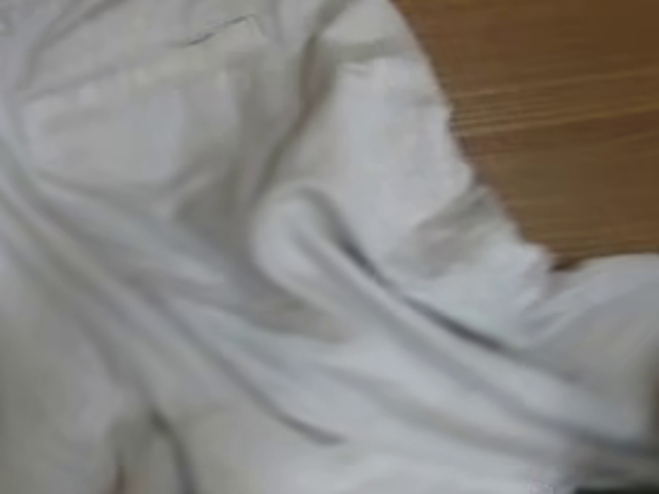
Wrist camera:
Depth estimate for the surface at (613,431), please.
428 mm.

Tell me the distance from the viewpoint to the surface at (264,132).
414 mm.

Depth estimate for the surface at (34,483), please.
361 mm.

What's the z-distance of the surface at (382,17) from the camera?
439 mm.

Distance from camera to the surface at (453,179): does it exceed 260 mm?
Yep.

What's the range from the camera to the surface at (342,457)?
392 mm.

